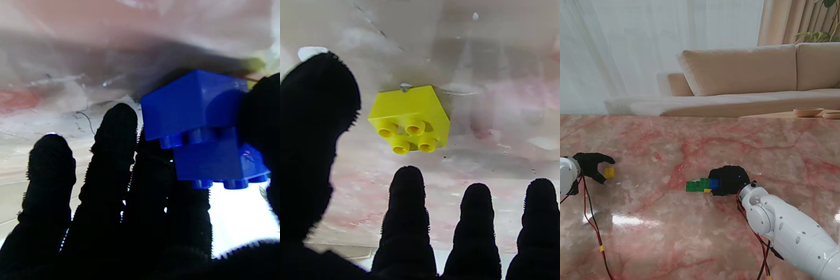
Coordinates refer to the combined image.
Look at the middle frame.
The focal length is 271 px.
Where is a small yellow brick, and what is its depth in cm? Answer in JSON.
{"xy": [410, 118], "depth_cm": 13.9}
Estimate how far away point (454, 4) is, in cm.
11.0
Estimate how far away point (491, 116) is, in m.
0.163
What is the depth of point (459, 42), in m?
0.124
